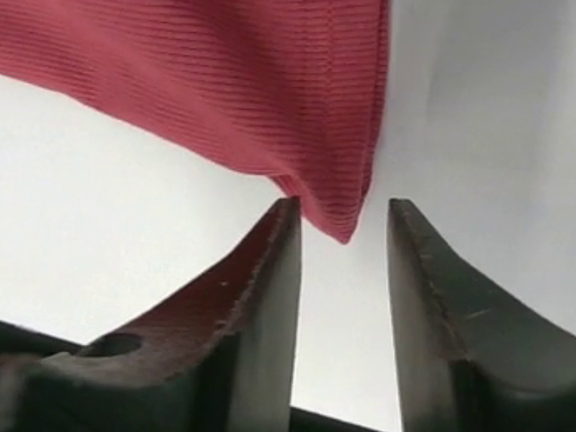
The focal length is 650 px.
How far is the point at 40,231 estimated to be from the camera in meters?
0.247

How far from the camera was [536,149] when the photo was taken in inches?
6.39

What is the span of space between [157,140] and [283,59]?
0.073 meters

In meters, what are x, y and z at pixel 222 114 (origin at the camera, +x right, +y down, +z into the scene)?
(-0.015, -0.024, 0.153)

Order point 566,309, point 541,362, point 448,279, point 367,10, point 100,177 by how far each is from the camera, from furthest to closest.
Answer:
point 100,177 > point 566,309 > point 367,10 > point 448,279 > point 541,362

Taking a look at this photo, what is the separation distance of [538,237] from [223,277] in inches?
4.15

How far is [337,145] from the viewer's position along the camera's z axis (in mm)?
157

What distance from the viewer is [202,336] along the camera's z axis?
0.075m

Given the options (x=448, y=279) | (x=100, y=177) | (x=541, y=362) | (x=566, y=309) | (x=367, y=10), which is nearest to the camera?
(x=541, y=362)

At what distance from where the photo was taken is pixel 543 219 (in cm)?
16.9

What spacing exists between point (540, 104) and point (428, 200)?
4.0 centimetres

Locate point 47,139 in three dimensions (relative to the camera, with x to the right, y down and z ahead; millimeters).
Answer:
(-82, -27, 227)

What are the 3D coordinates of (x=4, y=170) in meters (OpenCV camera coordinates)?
(-0.102, -0.017, 0.242)

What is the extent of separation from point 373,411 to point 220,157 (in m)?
0.104

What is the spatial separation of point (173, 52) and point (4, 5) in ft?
0.184

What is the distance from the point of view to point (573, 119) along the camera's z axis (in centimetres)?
15.6

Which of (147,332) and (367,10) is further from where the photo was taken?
(367,10)

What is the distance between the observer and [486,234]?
0.177 meters

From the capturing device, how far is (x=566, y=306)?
176 mm

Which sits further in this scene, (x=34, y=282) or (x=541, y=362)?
(x=34, y=282)

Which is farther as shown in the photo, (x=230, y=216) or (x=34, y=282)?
(x=34, y=282)

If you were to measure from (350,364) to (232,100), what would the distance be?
0.103 meters

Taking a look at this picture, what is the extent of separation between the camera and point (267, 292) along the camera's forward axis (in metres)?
0.097
